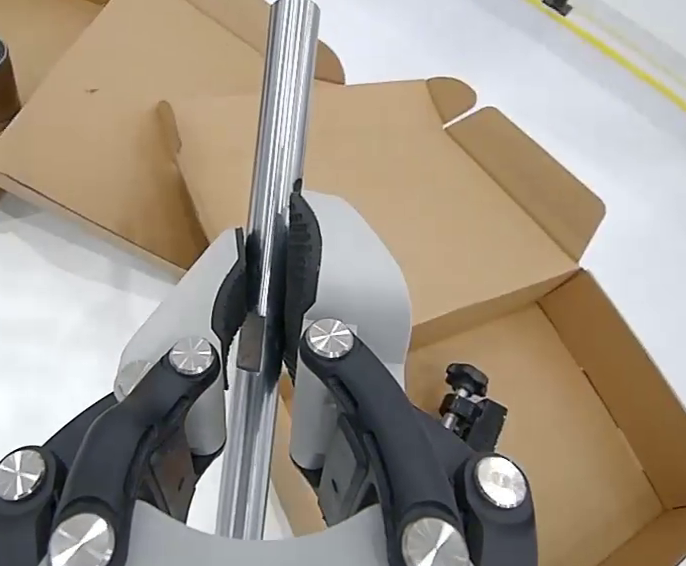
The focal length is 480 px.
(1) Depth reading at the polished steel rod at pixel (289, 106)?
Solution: 0.124 meters
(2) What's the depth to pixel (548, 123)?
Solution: 1.793 meters
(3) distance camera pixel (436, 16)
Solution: 1.896 meters
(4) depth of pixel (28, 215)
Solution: 0.360 meters
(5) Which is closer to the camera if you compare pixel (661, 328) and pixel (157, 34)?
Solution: Pixel (157, 34)
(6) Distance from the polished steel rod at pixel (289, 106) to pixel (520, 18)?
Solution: 2.404 meters
